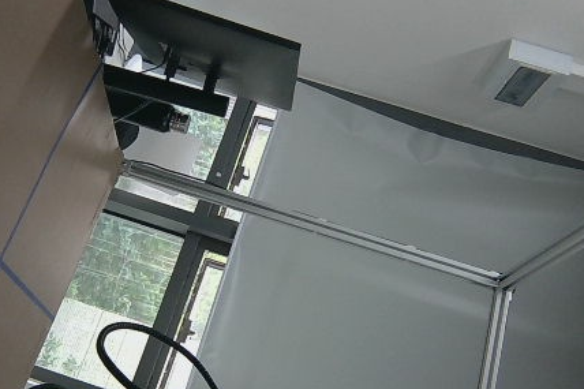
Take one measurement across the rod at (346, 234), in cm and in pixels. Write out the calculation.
Physical size ≈ 87.1 cm
Endpoints: (124, 165), (497, 282)
Size in the image = sqrt((497 - 124)^2 + (282 - 165)^2) = 391 px
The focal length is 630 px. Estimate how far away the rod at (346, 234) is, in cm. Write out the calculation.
Distance from the camera = focal length * physical size / size in the image = 630 * 87.1 / 391 = 140.3 cm
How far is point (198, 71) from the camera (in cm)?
127.6
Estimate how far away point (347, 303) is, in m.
2.713
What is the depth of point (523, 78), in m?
2.473
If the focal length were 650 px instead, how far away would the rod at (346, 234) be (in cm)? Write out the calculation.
Distance from the camera = focal length * physical size / size in the image = 650 * 87.1 / 391 = 144.8 cm
